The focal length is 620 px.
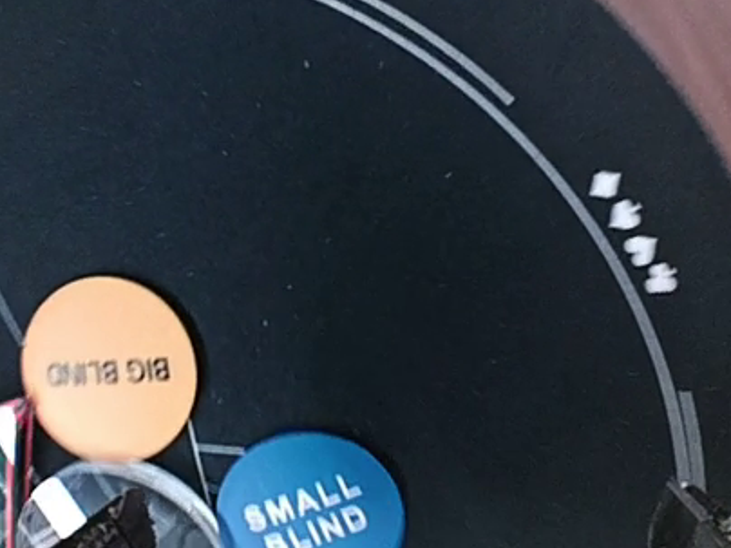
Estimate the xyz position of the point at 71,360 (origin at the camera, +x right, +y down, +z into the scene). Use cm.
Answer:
(-7.6, 2.4, 14.7)

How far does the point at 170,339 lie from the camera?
0.150 metres

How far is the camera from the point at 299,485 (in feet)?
0.502

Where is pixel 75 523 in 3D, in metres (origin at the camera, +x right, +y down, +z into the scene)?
(-0.080, 0.070, 0.147)

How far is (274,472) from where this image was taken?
15.3 cm

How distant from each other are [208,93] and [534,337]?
0.108 meters

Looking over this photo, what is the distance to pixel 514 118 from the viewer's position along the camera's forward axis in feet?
0.526

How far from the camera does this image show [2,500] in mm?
145

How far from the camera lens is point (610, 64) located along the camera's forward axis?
0.163 meters

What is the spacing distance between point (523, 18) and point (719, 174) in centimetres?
7.8

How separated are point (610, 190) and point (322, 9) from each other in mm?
95

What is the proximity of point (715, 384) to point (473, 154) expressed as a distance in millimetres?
104

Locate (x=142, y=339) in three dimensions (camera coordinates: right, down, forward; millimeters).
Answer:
(-57, 17, 149)

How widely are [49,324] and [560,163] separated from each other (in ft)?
0.472

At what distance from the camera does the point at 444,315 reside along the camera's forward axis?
15.9 centimetres

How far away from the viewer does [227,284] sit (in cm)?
15.4

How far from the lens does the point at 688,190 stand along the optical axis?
0.165 m

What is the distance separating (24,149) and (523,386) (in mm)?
151
